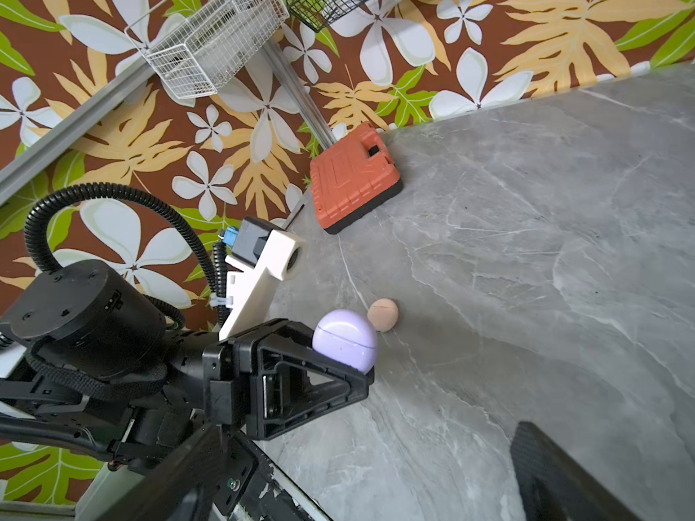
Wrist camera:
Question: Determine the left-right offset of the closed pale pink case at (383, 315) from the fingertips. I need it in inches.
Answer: The arm's lateral step to align the jaws with the closed pale pink case at (383, 315) is 1.2 inches to the right.

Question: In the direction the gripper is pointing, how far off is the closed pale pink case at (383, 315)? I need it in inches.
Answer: Along where the gripper points, the separation between its tips and the closed pale pink case at (383, 315) is 12.1 inches.

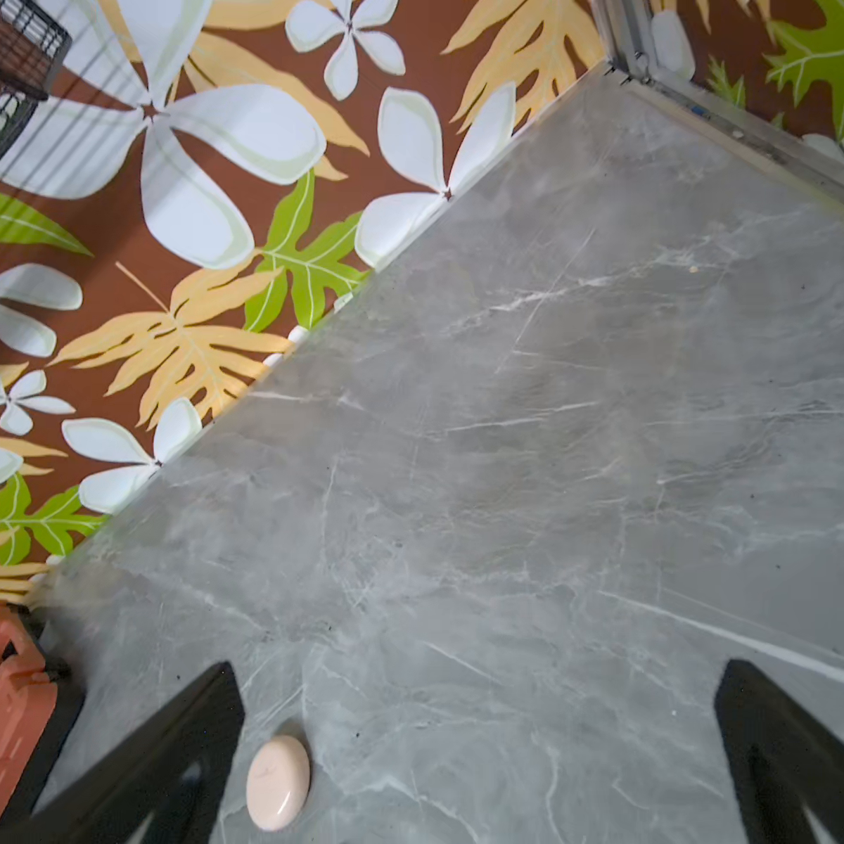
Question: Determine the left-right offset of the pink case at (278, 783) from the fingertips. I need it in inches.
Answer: The arm's lateral step to align the jaws with the pink case at (278, 783) is 5.1 inches to the left.

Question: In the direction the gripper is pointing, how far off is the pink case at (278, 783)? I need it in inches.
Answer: Along where the gripper points, the separation between its tips and the pink case at (278, 783) is 4.7 inches.

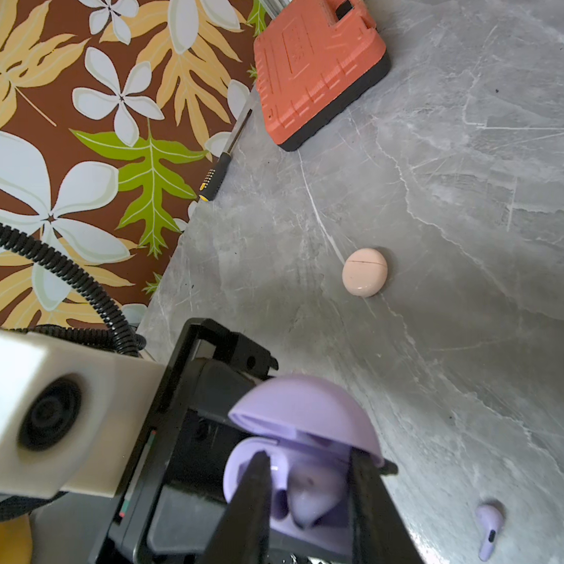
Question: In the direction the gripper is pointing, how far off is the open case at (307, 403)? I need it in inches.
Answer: Along where the gripper points, the separation between its tips and the open case at (307, 403) is 0.4 inches.

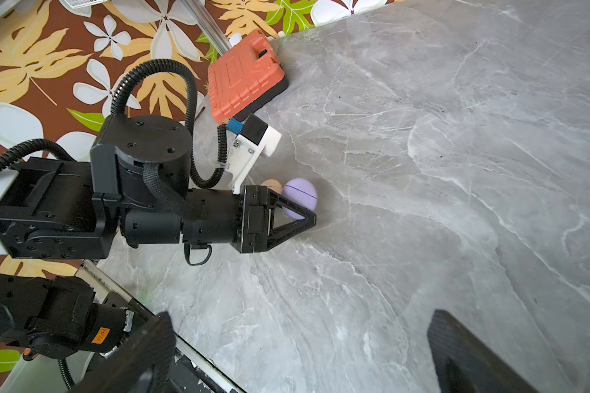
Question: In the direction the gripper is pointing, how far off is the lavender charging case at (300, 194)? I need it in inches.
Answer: Along where the gripper points, the separation between its tips and the lavender charging case at (300, 194) is 8.9 inches.

